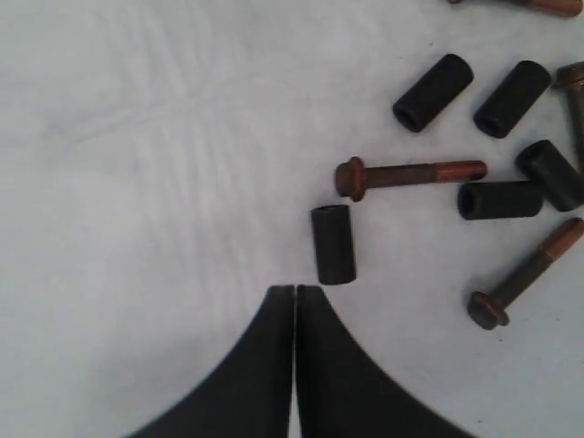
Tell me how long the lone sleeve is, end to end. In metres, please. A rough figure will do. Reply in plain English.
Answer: About 0.03 meters, I think.
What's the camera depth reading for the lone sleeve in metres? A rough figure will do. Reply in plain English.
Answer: The lone sleeve sits about 0.18 meters away.
